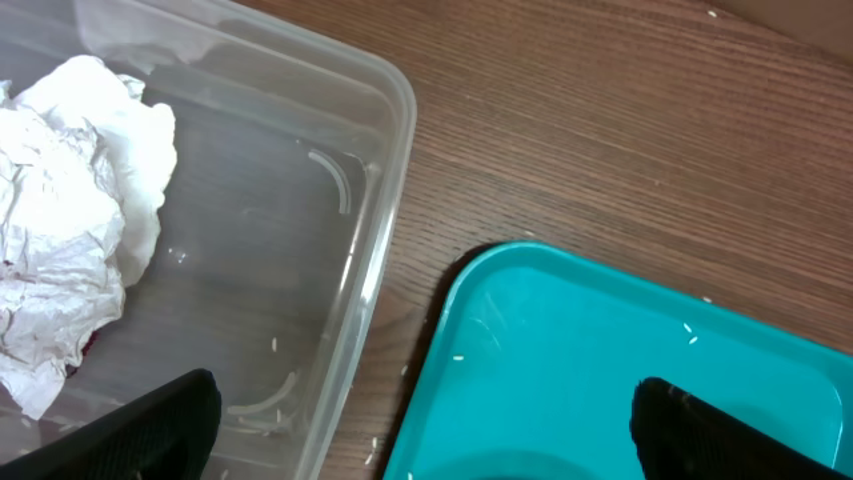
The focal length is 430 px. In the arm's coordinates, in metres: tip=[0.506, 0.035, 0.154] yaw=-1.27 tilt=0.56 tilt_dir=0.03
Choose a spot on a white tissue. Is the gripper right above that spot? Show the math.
White tissue: pixel (87, 151)
Where the gripper would land: (381, 322)
Gap right in the picture: about -0.130 m
Gap up in the picture: about 0.079 m
Picture right, in the arm's axes = (cos(yaw), sin(yaw)) = (cos(-1.27), sin(-1.27)) = (0.296, -0.955)
Picture up, in the arm's axes = (-sin(yaw), cos(yaw)) = (0.955, 0.296)
Move = gap right * picture right + gap up * picture up = -0.130 * (0.296, -0.955) + 0.079 * (0.955, 0.296) = (0.037, 0.148) m
Goal = tip + move = (0.506, 0.035) + (0.037, 0.148) = (0.543, 0.183) m
Length of the move = sqrt(0.037^2 + 0.148^2) = 0.153 m
Lined up (within 0.02 m)? 0.153 >= 0.02, so no
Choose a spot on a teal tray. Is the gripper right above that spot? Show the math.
Teal tray: pixel (561, 328)
Where the gripper would land: (381, 322)
Gap right in the picture: about 0.108 m
Gap up in the picture: about -0.004 m
Picture right, in the arm's axes = (cos(yaw), sin(yaw)) = (cos(-1.27), sin(-1.27)) = (0.296, -0.955)
Picture up, in the arm's axes = (-sin(yaw), cos(yaw)) = (0.955, 0.296)
Move = gap right * picture right + gap up * picture up = 0.108 * (0.296, -0.955) + (-0.004) * (0.955, 0.296) = (0.028, -0.104) m
Goal = tip + move = (0.506, 0.035) + (0.028, -0.104) = (0.534, -0.069) m
Length of the move = sqrt(0.028^2 + (-0.104)^2) = 0.108 m
Lined up (within 0.02 m)? 0.108 >= 0.02, so no
